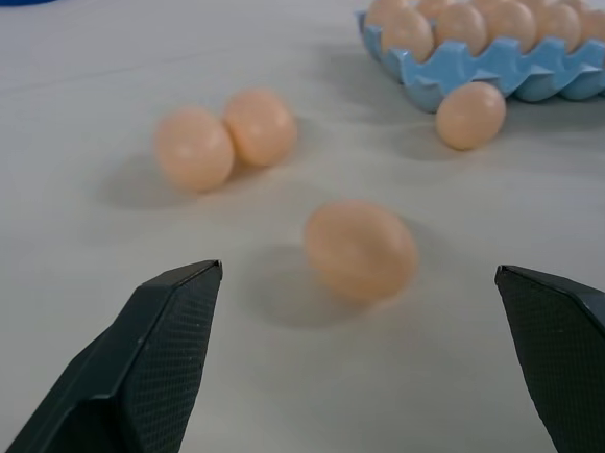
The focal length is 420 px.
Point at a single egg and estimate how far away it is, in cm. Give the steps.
Pixel: (360, 249)
Endpoints: (306, 252), (417, 252)
Apparent span = 417 - 306 = 111 px
Physical span ≈ 4.3 cm
Distance from the camera = focal length · physical span / apparent span = 420 · 4.3 / 111 = 16.3 cm
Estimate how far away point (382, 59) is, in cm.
33.7
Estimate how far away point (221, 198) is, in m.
0.215
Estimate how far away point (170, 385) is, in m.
0.071
